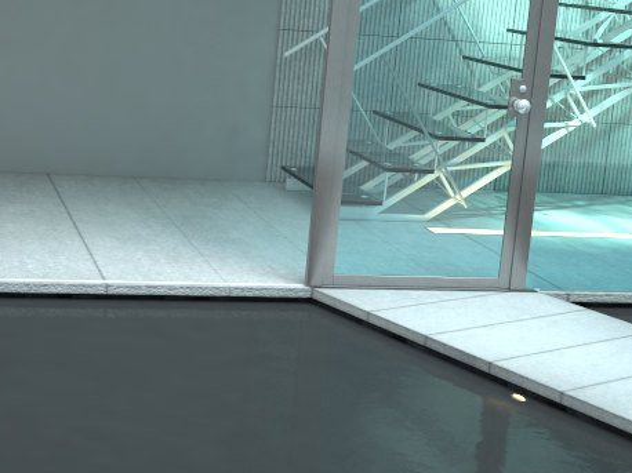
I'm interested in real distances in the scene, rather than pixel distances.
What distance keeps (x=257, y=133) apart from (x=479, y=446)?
10.8 feet

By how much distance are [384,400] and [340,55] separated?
1.32 meters

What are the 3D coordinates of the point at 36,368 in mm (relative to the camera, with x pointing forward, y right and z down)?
(3552, -813, 388)

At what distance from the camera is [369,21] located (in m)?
4.37

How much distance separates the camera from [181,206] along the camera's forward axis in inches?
223

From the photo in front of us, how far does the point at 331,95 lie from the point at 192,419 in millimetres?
1502

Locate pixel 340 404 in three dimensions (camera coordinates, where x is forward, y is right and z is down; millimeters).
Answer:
(3568, 63, 473)

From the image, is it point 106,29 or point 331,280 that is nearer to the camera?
point 331,280

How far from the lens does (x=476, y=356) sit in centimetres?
403

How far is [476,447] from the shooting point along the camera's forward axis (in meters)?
3.38

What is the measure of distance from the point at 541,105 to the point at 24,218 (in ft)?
7.07

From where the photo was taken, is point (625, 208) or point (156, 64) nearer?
point (625, 208)

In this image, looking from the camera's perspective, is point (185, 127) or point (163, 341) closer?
point (163, 341)

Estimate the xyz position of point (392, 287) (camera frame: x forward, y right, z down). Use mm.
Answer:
(4644, 278, 185)

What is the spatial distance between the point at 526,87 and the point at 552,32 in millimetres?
223

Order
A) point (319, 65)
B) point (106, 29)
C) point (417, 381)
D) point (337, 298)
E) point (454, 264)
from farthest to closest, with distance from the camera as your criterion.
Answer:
point (319, 65)
point (106, 29)
point (454, 264)
point (337, 298)
point (417, 381)

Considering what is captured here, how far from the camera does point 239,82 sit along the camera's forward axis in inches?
249

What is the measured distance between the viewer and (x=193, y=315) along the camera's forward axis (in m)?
4.24

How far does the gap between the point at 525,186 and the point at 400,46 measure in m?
0.74

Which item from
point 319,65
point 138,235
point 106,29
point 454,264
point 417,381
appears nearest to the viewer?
point 417,381

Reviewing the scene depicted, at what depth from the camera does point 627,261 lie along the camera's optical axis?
16.2ft

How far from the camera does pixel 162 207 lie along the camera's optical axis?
5599 mm

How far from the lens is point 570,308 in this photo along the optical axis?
4638 millimetres
